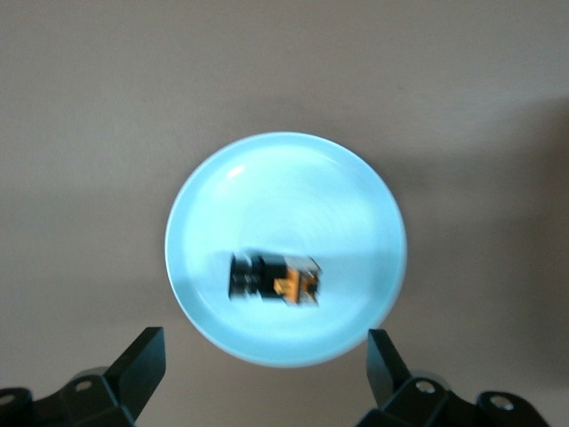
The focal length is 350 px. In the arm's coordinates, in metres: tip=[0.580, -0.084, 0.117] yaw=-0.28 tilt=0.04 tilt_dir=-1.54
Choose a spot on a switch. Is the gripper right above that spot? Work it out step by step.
Switch: at (275, 277)
Going straight down, the gripper lands at: (271, 288)
Gap right in the image ≈ 0.004 m
Gap up in the image ≈ 0.008 m
Image right, in the arm's axes = (cos(yaw), sin(yaw)) = (cos(-0.28), sin(-0.28)) = (0.961, -0.276)
Image up, in the arm's axes = (-sin(yaw), cos(yaw)) = (0.276, 0.961)
Move = gap right · image right + gap up · image up = 0.004 · (0.961, -0.276) + 0.008 · (0.276, 0.961) = (0.006, 0.007) m
Goal = tip + move = (0.580, -0.084) + (0.006, 0.007) = (0.586, -0.077) m
Length of the move = √(0.006² + 0.007²) = 0.009 m
Lined up (within 0.02 m)? 0.009 < 0.02, so yes
